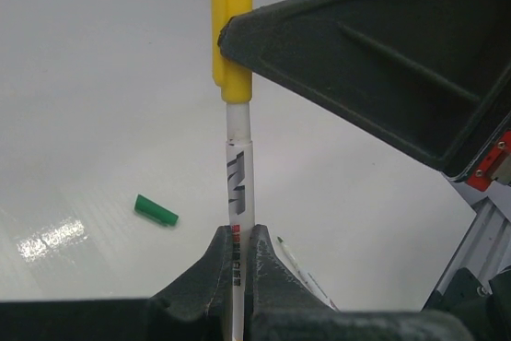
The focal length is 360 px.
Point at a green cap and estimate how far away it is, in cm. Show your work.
Location: (155, 210)
Edge pixels: (135, 202), (176, 222)
Apparent size = √((176 - 135)² + (222 - 202)²) = 46 px
True size ≈ 4.1 cm
Distance = focal length · true size / apparent size = 360 · 4.1 / 46 = 32.1 cm
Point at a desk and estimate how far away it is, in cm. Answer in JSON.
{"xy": [75, 88], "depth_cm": 36.0}
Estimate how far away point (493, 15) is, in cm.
10.5
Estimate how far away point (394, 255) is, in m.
0.449
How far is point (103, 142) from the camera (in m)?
0.343
